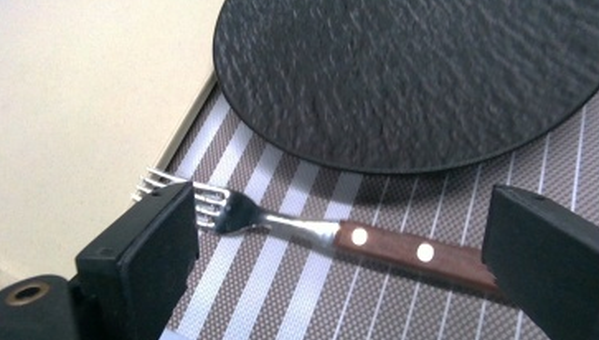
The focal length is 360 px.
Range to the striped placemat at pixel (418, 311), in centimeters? 15 cm
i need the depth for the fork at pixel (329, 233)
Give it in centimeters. 16 cm
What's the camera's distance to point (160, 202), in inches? 3 in
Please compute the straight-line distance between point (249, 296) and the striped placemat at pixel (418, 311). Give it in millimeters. 75 mm
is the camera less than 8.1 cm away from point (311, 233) No
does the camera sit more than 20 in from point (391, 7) No
